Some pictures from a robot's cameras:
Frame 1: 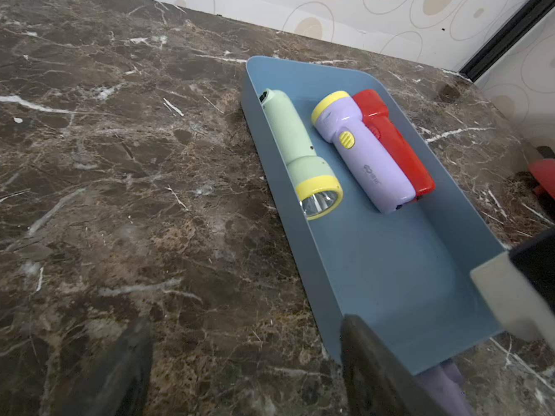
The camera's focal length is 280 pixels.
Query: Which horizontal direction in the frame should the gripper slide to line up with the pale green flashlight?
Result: right
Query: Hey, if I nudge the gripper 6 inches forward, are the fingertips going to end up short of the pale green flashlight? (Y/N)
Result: N
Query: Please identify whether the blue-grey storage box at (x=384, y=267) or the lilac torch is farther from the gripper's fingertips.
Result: the lilac torch
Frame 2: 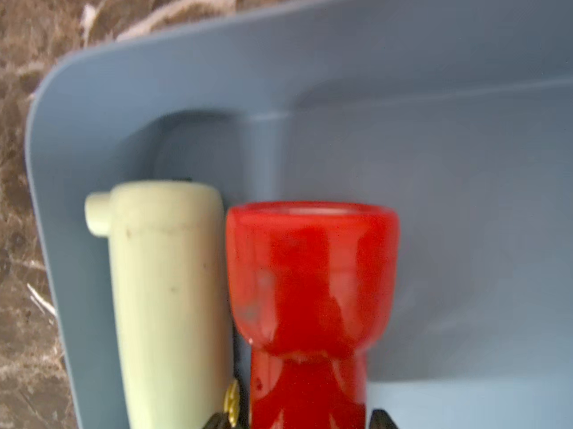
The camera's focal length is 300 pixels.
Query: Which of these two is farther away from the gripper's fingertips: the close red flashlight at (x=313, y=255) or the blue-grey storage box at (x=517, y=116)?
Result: the blue-grey storage box
